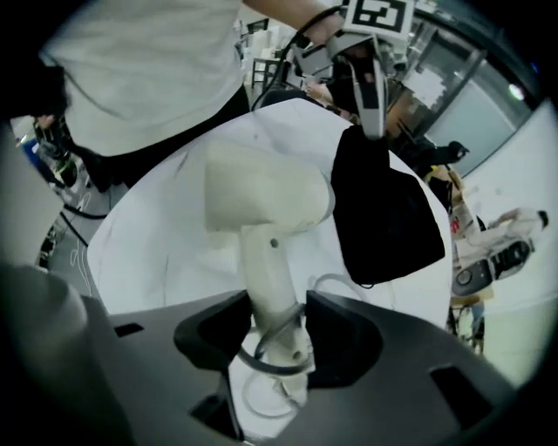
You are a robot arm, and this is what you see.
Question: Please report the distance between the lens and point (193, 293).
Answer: 0.128 m

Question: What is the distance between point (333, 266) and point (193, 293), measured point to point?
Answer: 0.176 m

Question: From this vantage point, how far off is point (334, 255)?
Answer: 0.164 m

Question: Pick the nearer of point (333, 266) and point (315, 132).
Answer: point (333, 266)

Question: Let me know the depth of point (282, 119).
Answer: 0.278 m

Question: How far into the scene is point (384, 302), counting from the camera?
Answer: 0.146 m

